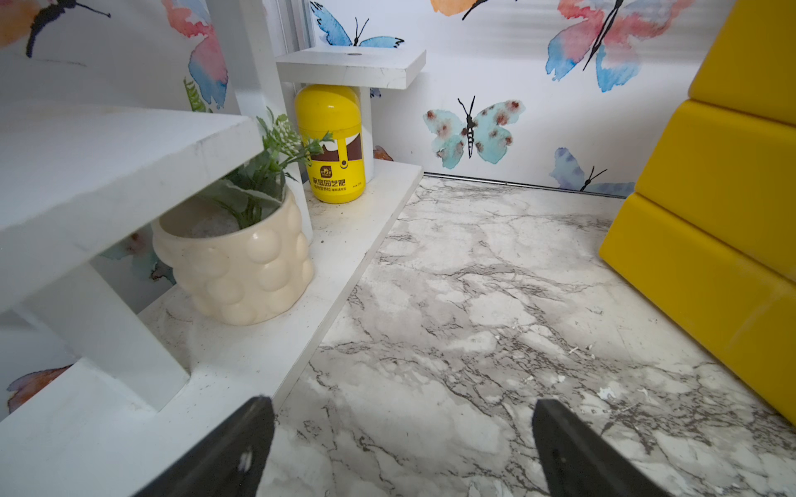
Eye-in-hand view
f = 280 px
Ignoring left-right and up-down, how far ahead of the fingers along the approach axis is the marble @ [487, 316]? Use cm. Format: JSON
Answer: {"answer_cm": 13.9}
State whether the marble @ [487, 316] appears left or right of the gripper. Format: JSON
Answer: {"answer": "right"}
